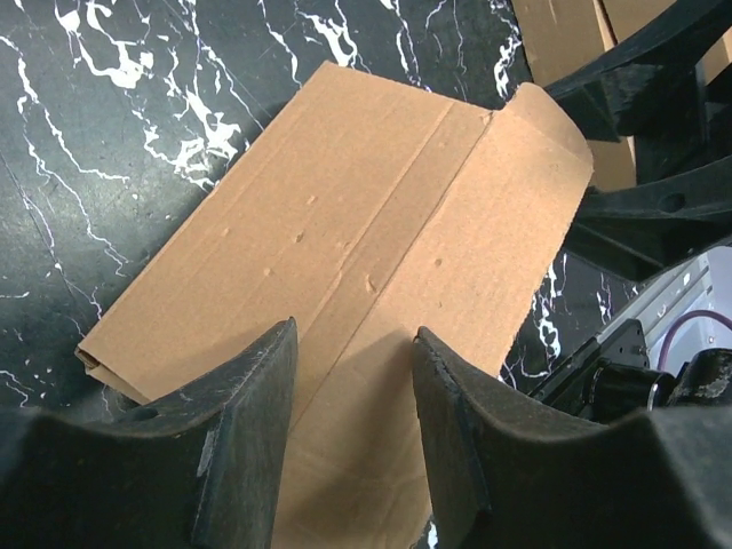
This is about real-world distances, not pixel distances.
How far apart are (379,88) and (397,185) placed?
6.0cm

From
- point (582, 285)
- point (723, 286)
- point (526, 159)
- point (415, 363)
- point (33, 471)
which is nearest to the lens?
point (33, 471)

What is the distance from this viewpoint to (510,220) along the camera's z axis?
0.177m

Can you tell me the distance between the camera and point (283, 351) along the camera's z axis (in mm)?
121

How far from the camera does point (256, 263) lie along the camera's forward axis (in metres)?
0.174

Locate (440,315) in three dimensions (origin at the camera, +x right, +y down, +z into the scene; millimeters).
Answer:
(30, 13, 161)

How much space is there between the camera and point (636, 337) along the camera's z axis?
0.485 meters

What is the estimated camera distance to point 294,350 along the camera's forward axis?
0.468 feet

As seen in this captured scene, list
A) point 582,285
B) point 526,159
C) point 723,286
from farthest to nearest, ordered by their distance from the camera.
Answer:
point 723,286
point 582,285
point 526,159

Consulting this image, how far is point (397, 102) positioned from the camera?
20.3 centimetres

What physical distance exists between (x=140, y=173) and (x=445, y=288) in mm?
164

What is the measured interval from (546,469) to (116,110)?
0.242 metres

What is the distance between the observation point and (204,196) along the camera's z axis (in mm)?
241

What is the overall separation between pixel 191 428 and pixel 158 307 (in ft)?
0.409

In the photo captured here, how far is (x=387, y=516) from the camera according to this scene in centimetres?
13.9

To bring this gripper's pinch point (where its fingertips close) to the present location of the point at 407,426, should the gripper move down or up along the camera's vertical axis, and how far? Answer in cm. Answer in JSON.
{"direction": "down", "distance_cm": 3.0}

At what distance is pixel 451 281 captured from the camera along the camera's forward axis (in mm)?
165

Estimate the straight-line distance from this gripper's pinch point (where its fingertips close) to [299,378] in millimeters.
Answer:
23

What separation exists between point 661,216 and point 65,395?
272 millimetres

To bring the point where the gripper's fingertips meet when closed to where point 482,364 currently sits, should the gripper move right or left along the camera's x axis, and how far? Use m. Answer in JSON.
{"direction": "right", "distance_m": 0.046}

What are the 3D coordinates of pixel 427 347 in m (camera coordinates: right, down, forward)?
(0.018, 0.018, 0.119)

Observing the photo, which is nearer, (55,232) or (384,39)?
(55,232)

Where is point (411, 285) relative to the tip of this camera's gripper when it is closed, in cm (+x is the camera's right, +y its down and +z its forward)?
(2.1, -1.6, 1.3)

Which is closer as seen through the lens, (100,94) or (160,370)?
(160,370)

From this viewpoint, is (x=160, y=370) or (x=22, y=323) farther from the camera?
(x=22, y=323)

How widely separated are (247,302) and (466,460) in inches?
4.43

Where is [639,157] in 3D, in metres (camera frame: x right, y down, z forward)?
(0.156, -0.067, 0.245)
